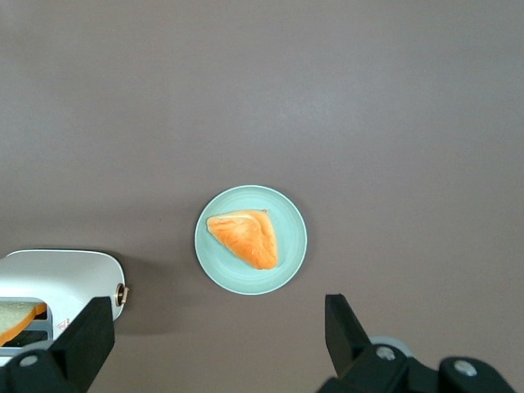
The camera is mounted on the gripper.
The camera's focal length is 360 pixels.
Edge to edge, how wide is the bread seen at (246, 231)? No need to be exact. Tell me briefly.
About 100 mm, judging by the image.
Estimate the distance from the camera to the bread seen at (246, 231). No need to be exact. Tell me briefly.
Depth: 627 mm.
